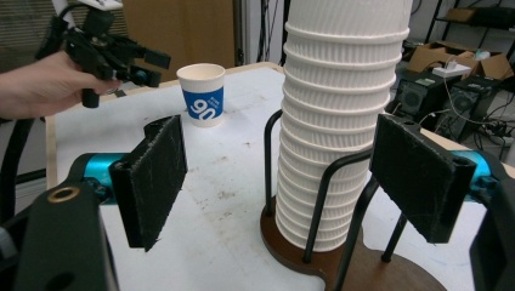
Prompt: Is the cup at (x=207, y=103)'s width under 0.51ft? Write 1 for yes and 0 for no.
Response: 1

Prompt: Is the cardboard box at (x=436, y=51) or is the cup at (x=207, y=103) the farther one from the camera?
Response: the cardboard box

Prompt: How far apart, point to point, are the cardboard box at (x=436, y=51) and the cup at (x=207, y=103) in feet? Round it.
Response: 8ft

